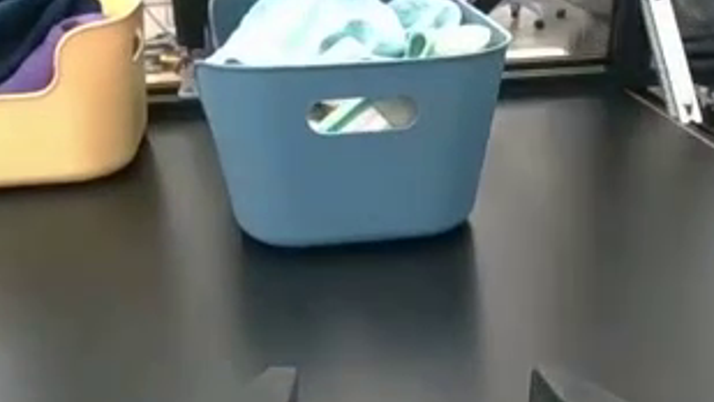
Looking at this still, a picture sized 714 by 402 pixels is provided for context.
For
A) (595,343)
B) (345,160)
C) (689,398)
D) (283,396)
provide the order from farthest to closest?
(345,160) → (595,343) → (689,398) → (283,396)

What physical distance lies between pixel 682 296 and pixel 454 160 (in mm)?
146

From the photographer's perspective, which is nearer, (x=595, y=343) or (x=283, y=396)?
(x=283, y=396)

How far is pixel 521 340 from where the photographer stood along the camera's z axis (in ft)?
1.216

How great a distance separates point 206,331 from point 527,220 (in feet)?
0.733

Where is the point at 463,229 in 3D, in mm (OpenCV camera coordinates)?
(68, 19, 482)

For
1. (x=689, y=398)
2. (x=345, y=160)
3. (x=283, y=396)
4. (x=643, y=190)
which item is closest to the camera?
(x=283, y=396)

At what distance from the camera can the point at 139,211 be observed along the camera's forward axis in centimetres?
52.1

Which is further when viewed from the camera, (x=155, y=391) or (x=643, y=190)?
(x=643, y=190)

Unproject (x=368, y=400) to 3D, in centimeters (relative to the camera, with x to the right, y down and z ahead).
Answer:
(0.5, 9.0, 33.1)

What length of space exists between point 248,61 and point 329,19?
59 millimetres

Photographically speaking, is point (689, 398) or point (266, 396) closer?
point (266, 396)

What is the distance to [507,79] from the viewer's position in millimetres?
743

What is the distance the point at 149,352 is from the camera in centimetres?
36.9

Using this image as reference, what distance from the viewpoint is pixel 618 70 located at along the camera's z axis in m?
0.755

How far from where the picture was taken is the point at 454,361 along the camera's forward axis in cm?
35.6

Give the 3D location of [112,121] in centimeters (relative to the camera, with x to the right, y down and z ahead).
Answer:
(-18.3, -5.9, 56.3)

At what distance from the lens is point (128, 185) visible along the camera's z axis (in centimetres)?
56.0

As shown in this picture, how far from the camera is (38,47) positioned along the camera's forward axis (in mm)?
543

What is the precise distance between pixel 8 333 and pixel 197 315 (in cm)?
10.0

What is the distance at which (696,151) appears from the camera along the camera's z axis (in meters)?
0.590

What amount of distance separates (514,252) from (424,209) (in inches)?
2.38

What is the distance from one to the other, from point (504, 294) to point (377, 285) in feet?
0.232
